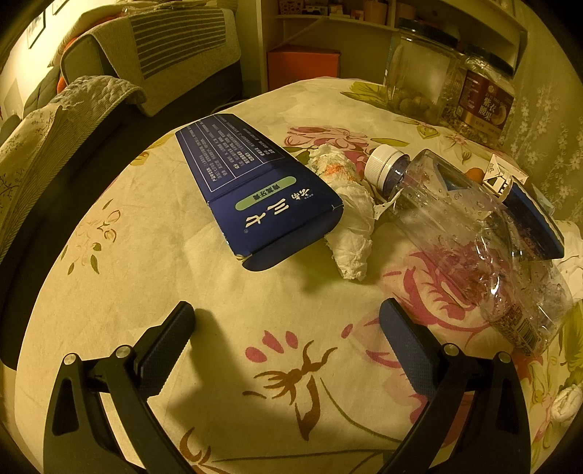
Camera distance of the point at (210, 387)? 8.6 centimeters
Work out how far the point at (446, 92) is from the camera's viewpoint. 23.6 centimeters
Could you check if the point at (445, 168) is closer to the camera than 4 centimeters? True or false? false
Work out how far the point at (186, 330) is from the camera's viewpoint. 9.5 centimeters
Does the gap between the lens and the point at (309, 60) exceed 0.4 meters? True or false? true
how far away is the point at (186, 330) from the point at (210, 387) 3.1 centimeters
